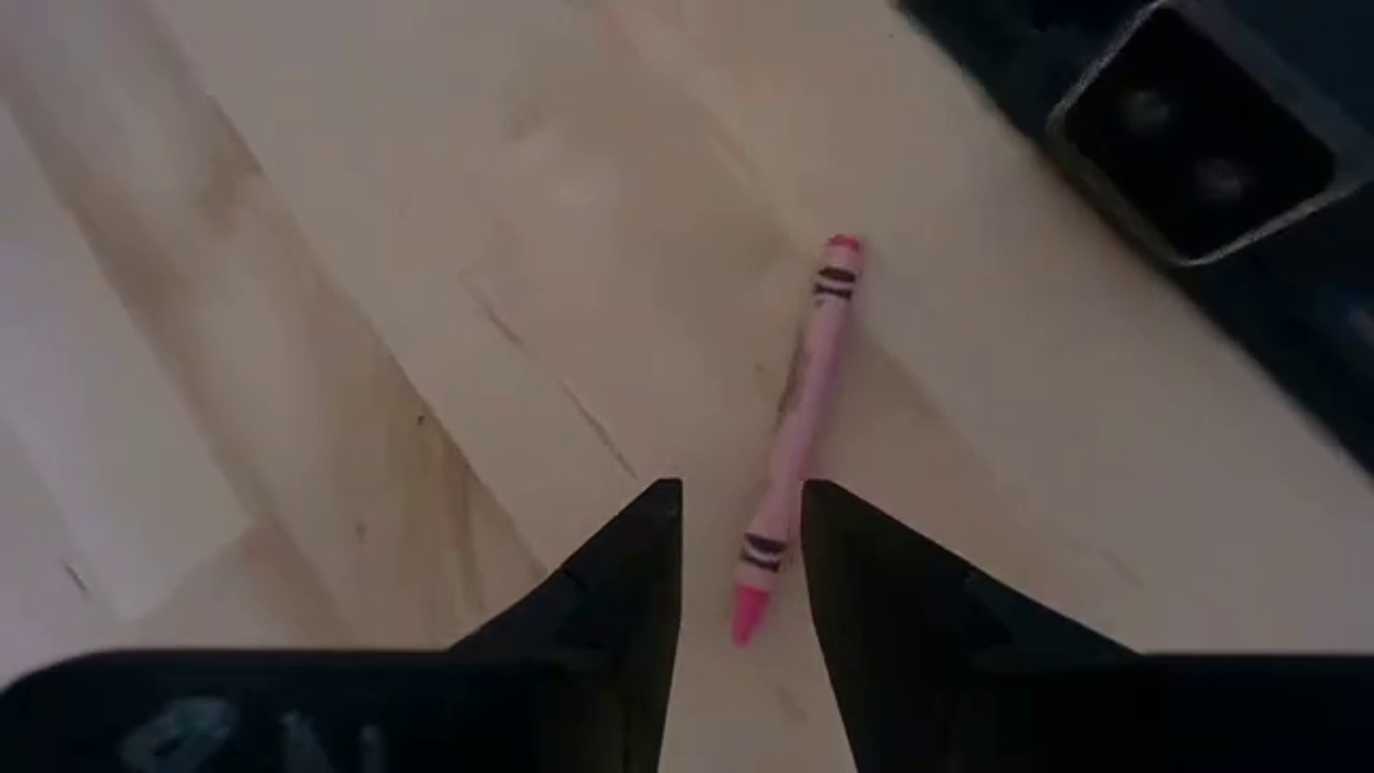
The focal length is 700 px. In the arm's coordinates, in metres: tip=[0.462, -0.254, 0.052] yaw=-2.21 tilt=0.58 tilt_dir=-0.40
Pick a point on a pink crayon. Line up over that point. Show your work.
Pink crayon: at (769, 529)
Where the gripper would land: (772, 523)
Gap right in the image ~ -0.001 m
Gap up in the image ~ -0.001 m
Image right, in the arm's axes = (cos(yaw), sin(yaw)) = (cos(-2.21), sin(-2.21)) = (-0.597, -0.803)
Image up, in the arm's axes = (-sin(yaw), cos(yaw)) = (0.803, -0.597)
Move = gap right * image right + gap up * image up = -0.001 * (-0.597, -0.803) + (-0.001) * (0.803, -0.597) = (0.000, 0.001) m
Target = tip + move = (0.462, -0.254) + (0.000, 0.001) = (0.462, -0.253) m
Length of the move = sqrt(0.000**2 + 0.001**2) = 0.001 m
Lined up before the move (within 0.02 m)? 0.001 < 0.02, so yes
